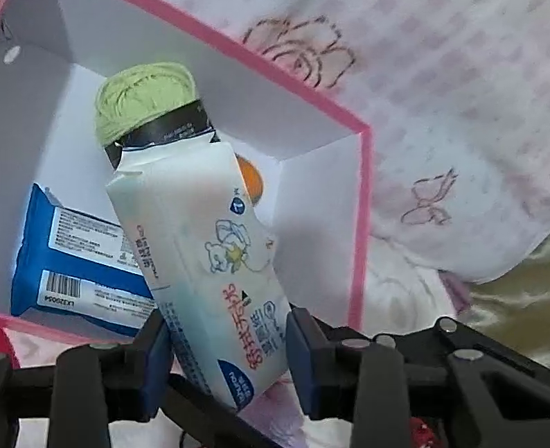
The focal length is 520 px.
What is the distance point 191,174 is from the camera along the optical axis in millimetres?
149

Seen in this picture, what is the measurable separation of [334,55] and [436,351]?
269 mm

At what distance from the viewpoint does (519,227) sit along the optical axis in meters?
0.558

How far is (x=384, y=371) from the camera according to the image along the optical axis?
9.4 centimetres

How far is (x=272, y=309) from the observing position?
159mm

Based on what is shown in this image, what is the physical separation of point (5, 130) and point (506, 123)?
1.386 feet

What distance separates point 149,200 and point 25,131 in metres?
0.240

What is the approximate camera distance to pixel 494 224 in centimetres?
53.9

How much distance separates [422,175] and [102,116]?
11.54 inches

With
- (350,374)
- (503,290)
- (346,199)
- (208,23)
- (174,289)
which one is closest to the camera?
(350,374)

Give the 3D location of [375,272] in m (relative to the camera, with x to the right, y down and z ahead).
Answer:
(0.106, 0.052, 0.542)

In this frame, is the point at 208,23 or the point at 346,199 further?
the point at 346,199

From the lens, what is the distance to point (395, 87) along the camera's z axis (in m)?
0.410

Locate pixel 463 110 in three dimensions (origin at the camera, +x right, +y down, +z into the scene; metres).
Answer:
(0.169, -0.099, 0.433)

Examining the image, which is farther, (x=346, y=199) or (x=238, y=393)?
(x=346, y=199)

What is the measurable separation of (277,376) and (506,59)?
351 mm

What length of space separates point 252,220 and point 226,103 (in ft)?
0.823

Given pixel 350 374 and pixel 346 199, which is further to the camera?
pixel 346 199

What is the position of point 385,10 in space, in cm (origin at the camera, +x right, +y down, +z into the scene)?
(8.2, -15.3, 34.6)

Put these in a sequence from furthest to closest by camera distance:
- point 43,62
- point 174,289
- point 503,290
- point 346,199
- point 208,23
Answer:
1. point 503,290
2. point 346,199
3. point 43,62
4. point 208,23
5. point 174,289

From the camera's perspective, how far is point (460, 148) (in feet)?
1.528

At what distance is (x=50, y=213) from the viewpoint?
0.305 metres

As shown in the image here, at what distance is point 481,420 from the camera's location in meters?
0.073
